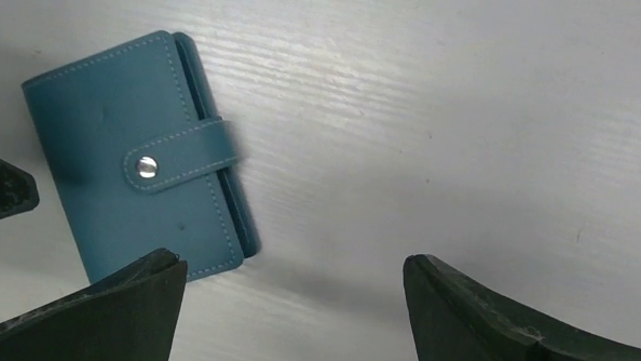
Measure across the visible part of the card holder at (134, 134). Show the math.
Actual size ≈ 8.1 cm
Edges: (61, 197), (230, 137)
Apparent size = sqrt((230 - 61)^2 + (197 - 137)^2) = 179 px
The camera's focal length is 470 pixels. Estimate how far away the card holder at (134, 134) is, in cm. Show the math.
Depth = focal length * actual size / apparent size = 470 * 8.1 / 179 = 21.3 cm
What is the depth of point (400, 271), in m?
0.206
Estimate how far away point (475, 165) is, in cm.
19.7
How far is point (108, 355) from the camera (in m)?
0.092
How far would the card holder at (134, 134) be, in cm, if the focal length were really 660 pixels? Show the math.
Depth = focal length * actual size / apparent size = 660 * 8.1 / 179 = 29.9 cm
